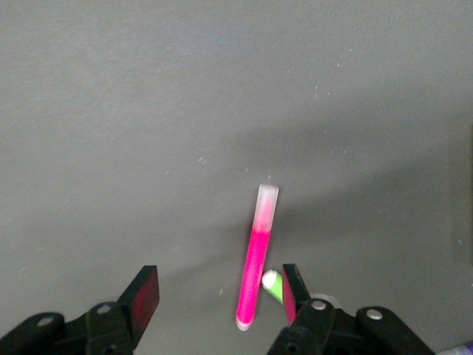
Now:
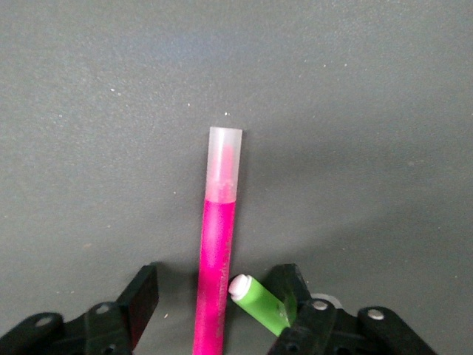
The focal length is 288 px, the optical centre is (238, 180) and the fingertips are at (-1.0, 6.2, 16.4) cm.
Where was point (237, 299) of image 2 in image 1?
[266, 288]
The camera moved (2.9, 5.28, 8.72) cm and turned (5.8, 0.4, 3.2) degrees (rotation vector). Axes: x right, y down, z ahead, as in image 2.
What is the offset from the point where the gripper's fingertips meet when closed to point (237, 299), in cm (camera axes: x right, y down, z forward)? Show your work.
Same point in image 1: (266, 288)
Lens distortion: small
With the camera's turn undone = (266, 288) rotated by (-5.8, -0.4, -3.2) degrees = (272, 321)
Disparity in x = 272 − 237 = 35 px
Pixels from centre = 272 − 238 = 34 px
Depth = (focal length × move right − pixels from centre × move ahead) ÷ disparity = (288 × 2.9 − 34 × 8.72) ÷ 35 = (835.2 − 296.48) ÷ 35 = 538.72 ÷ 35 = 15.4 cm
Right of the camera = (x − centre x) × depth ÷ focal length = (237 − 238) × 15.4 ÷ 288 = -0.1 cm
Down from the camera = (y − centre y) × depth ÷ focal length = (299 − 180) × 15.4 ÷ 288 = 6.4 cm
Offset = (right, down, depth) − fingertips = (-0.1, 6.4, 15.4) − (-1.0, 6.2, 16.4) = (0.9, 0.2, -1.0) cm
Is that point where the fingertips would close? yes
